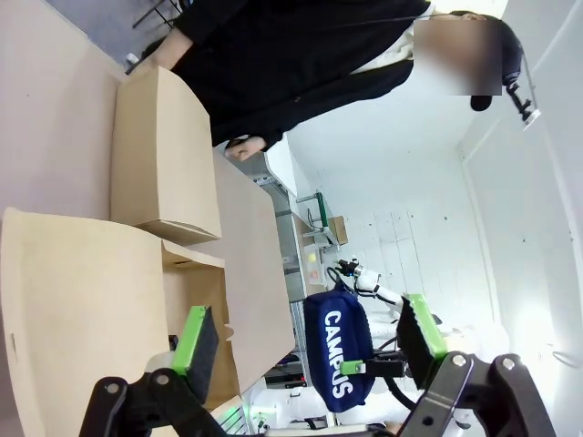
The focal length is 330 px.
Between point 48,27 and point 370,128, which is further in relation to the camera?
point 370,128

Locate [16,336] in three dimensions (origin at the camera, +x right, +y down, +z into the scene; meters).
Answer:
(-0.206, 0.085, 0.175)

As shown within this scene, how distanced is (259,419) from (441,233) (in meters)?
2.93

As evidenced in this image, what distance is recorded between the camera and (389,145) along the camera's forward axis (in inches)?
129.58

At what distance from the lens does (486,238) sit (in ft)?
10.11

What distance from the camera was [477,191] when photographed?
125.15 inches

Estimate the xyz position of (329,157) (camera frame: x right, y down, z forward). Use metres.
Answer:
(0.398, -0.695, 3.402)

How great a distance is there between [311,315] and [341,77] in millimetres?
526

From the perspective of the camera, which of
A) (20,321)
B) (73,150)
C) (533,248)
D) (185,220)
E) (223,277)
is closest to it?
(20,321)

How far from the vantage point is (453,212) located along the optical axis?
3294 mm

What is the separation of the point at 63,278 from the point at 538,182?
295.3cm

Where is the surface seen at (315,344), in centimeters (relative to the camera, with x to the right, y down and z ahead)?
(3.9, 19.6, 50.8)

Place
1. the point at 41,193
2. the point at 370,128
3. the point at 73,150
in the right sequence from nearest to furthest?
the point at 41,193 < the point at 73,150 < the point at 370,128

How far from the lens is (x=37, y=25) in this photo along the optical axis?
0.902 ft

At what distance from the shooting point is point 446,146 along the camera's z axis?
3.37 meters

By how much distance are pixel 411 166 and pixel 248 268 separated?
10.125 feet

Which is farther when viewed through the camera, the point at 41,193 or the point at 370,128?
the point at 370,128

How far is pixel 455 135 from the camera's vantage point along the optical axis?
318.6 cm

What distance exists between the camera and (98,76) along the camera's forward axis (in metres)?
0.40

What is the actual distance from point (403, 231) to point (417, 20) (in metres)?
2.94

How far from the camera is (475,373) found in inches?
3.44

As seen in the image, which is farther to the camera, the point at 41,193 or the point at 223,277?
the point at 223,277

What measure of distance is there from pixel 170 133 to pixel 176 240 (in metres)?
0.17
